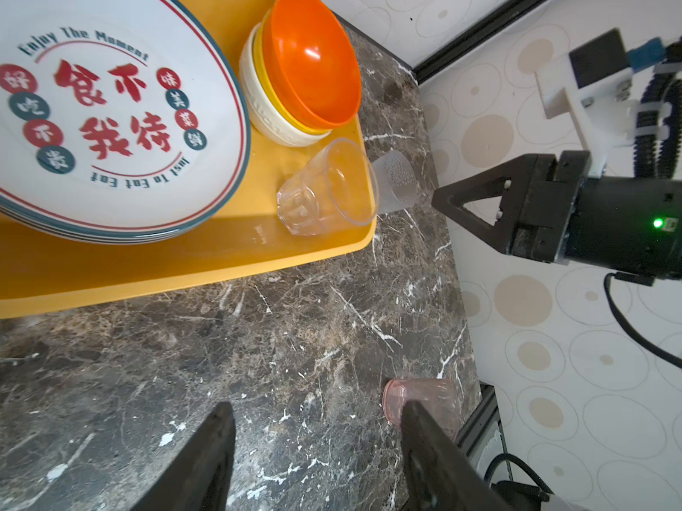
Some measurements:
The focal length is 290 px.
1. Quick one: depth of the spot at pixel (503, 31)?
63 cm.
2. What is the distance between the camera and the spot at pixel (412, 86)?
66 cm.
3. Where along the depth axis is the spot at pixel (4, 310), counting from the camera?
12 cm.
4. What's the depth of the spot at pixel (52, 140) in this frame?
17 cm.
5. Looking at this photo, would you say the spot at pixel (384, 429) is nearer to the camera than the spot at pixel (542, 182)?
No.
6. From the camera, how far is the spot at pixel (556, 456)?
64 cm.
